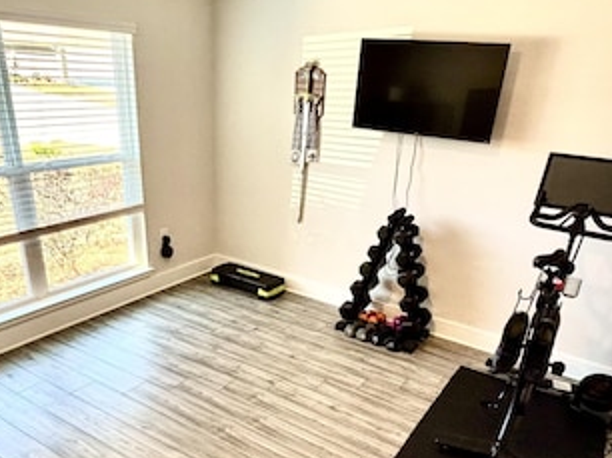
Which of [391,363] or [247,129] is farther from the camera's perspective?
[247,129]

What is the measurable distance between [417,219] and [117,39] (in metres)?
2.35

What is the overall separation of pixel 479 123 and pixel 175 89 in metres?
2.24

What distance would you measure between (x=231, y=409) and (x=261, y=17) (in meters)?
2.89

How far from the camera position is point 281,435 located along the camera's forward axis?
2.52 metres

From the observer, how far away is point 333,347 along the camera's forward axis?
3.51 m

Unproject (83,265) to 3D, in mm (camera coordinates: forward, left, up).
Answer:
(3732, 1647, -291)

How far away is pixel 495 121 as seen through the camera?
330cm

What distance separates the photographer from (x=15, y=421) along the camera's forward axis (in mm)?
2493

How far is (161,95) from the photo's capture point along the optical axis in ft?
13.2

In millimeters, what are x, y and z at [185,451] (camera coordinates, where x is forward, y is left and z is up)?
(2351, 603, -1101)

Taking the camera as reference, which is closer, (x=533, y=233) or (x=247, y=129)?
(x=533, y=233)

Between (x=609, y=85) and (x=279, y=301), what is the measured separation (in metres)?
2.61

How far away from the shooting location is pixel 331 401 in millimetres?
2866

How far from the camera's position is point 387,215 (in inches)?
151

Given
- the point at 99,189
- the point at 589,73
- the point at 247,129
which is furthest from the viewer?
the point at 247,129

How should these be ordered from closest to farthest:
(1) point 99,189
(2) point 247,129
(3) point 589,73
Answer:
1. (3) point 589,73
2. (1) point 99,189
3. (2) point 247,129

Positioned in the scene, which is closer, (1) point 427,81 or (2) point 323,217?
(1) point 427,81

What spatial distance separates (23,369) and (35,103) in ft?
5.28

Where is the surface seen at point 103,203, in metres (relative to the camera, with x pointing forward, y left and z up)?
(3.75, 1.47, 0.15)

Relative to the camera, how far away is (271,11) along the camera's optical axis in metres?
4.09

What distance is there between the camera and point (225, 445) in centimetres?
242

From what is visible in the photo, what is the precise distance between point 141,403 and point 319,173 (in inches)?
86.1
